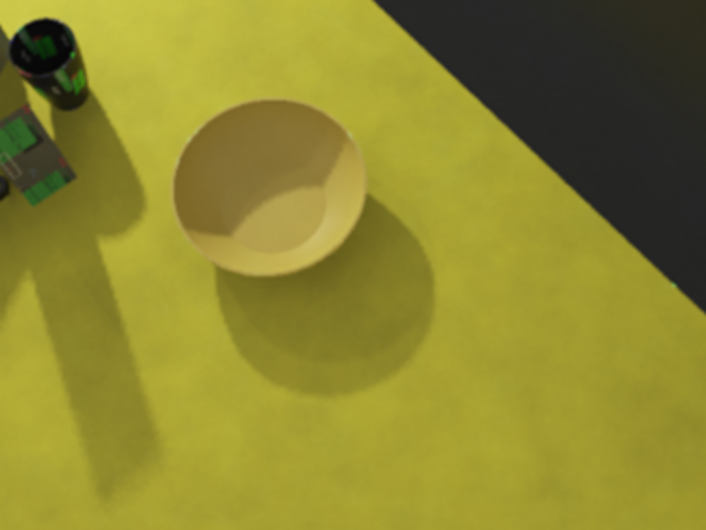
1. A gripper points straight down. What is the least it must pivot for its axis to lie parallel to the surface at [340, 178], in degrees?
about 50°
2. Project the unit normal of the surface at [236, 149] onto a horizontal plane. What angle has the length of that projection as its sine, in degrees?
about 37°
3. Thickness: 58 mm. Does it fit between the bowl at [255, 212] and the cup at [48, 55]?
yes
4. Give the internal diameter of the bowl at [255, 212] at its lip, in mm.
about 146 mm
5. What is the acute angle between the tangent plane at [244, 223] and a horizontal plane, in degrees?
about 0°
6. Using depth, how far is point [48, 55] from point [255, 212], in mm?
about 222 mm
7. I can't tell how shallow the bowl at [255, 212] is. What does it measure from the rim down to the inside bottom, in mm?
about 36 mm
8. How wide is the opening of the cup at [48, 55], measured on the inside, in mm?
about 51 mm
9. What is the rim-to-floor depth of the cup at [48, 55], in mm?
about 61 mm
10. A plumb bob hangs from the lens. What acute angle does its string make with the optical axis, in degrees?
about 22°
